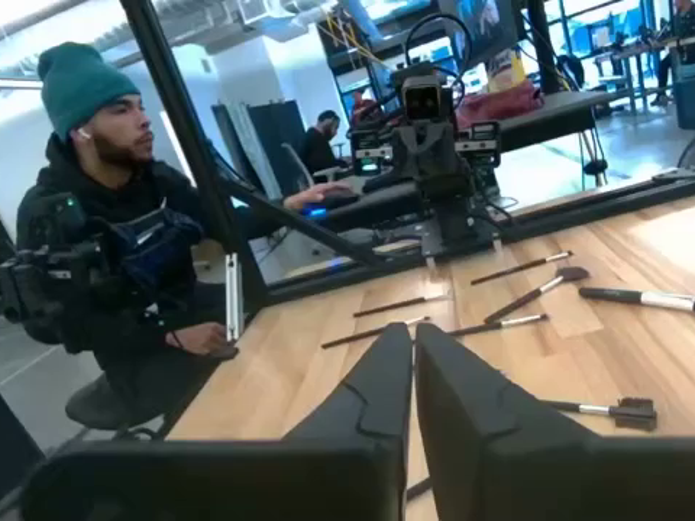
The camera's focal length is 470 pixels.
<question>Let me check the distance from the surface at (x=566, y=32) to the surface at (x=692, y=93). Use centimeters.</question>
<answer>It's about 125.7 cm.</answer>
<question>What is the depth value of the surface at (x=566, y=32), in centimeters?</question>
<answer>Roughly 438.6 cm.</answer>
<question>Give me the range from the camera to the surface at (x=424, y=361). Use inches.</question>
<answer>Maybe 3.4 in.</answer>
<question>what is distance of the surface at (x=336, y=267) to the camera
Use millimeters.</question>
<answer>843 mm or so.</answer>
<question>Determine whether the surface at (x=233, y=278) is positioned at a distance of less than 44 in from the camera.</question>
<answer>yes</answer>
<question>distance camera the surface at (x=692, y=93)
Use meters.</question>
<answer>Approximately 3.854 m.</answer>
